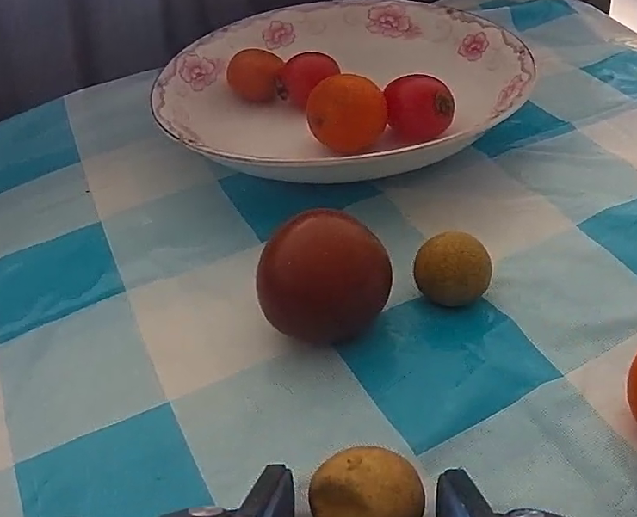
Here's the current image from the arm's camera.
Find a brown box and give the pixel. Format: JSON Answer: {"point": null}
Find a yellow-brown fruit. Give the pixel, then the depth in meters. Format: JSON Answer: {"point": [365, 501], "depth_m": 0.138}
Tell me: point 158,161 or point 537,263, which is nearer the camera? Format: JSON Answer: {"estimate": "point 537,263"}
Taking point 40,478 as the reference, how far behind it is the blue-and-white checked cloth @ 14,338 in depth? (in meters) Format: JSON Answer: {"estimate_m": 0.047}
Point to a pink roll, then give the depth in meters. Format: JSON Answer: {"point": null, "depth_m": null}
I'd like to know the distance between point 40,304 and point 534,404. (in meters) Format: JSON Answer: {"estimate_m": 0.185}
Can you see a white flowered bowl? Format: JSON Answer: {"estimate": true}
